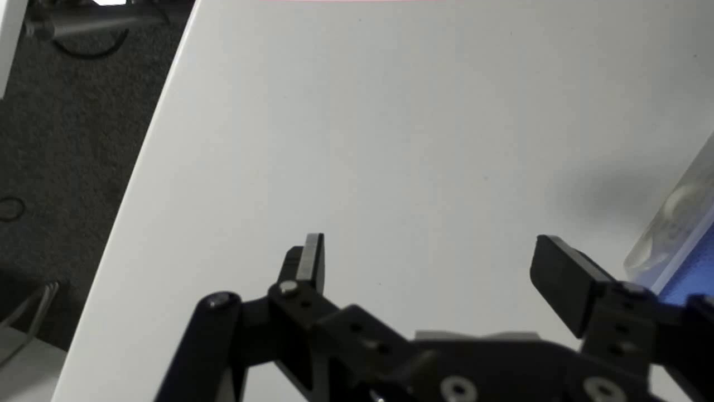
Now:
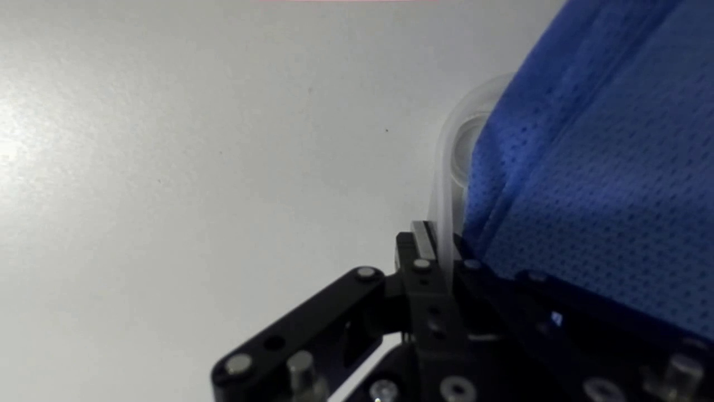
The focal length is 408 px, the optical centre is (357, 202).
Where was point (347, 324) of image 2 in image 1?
on the gripper
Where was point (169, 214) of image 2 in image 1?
[495, 56]
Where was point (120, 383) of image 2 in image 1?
[368, 182]
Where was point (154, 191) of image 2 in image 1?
[495, 34]
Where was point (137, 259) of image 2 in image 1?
[447, 85]
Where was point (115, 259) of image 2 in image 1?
[430, 80]
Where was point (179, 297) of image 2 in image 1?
[459, 127]
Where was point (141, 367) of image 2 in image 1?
[393, 175]
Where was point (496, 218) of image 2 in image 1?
out of view
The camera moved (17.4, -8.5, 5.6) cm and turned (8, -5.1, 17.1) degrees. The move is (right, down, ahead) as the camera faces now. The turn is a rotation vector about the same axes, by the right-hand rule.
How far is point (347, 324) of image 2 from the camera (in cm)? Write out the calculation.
Same point in image 1: it moves with the camera, so can't triangulate
Depth: about 11.1 cm
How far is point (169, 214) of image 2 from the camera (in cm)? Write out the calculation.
Same point in image 1: (495, 56)
Lens distortion: small
Without the rotation = (495, 56) rotated by (-8, 5.1, -17.1) degrees = (488, 75)
Disparity in x = 488 - 169 = 319 px
Pixels from centre = 488 - 357 = 131 px
Depth = (focal length * move right - pixels from centre * move ahead) / disparity = (408 * 17.4 - 131 * 5.6) / 319 = (7099.2 - 733.6) / 319 = 6365.6 / 319 = 20.0 cm
